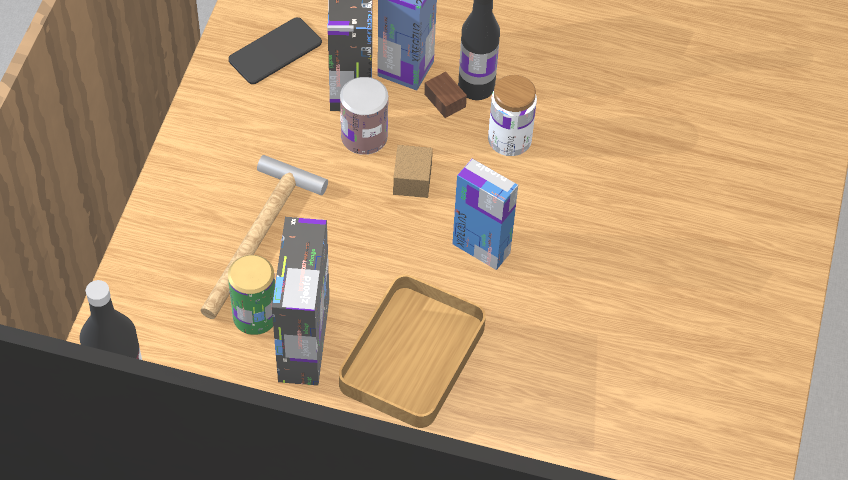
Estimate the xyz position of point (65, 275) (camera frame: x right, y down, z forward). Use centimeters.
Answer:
(-63.3, 6.3, 319.9)

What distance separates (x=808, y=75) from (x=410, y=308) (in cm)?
79.5

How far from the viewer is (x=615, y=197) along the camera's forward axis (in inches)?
110.91

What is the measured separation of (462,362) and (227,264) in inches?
15.57

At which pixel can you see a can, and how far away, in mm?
[364,115], 2763 mm

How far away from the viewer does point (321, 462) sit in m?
2.157

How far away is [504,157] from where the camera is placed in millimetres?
2855

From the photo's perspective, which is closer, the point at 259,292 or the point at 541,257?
the point at 259,292

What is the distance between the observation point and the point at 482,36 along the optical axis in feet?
9.166

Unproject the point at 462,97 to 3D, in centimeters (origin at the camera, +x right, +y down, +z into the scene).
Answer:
(6.1, -22.7, 288.1)

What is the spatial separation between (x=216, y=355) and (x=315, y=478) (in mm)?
491

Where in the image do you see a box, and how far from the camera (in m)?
(348, 44), 2.760 m

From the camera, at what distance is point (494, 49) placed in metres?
2.826

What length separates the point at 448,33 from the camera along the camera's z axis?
2.994 m

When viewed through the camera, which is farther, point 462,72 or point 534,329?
point 462,72

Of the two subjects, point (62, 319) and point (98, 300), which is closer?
point (98, 300)

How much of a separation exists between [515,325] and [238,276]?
1.379 feet

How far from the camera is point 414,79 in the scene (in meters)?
2.903

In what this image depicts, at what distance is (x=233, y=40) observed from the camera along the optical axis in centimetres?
297.4
